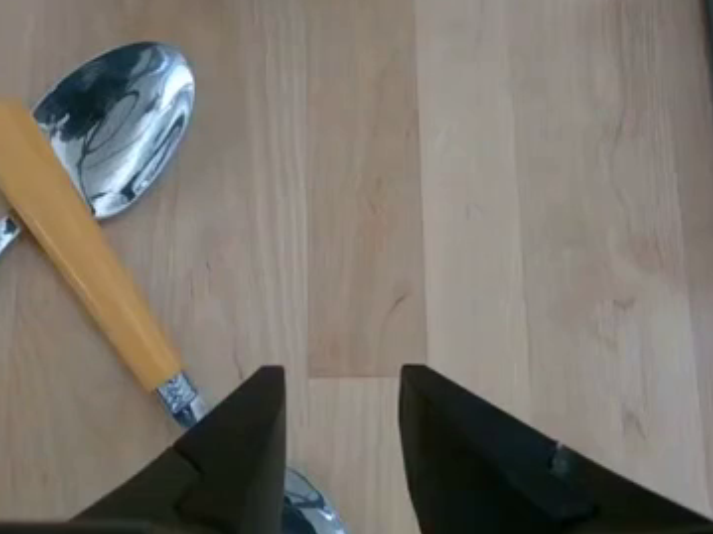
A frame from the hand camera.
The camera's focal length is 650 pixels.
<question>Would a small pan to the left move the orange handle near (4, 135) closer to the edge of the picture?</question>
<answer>no</answer>
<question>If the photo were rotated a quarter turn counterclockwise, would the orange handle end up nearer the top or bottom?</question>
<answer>bottom</answer>
